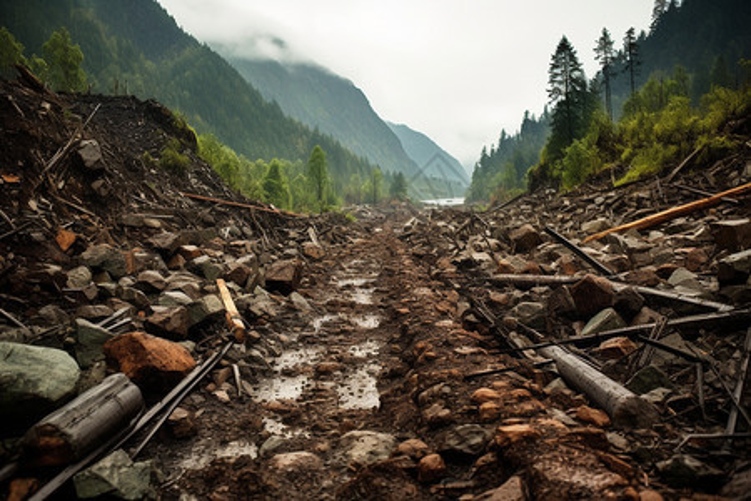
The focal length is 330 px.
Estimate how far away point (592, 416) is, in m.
3.07
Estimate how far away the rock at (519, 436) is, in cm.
267.0
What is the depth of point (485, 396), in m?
3.42
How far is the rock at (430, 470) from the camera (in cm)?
270.9
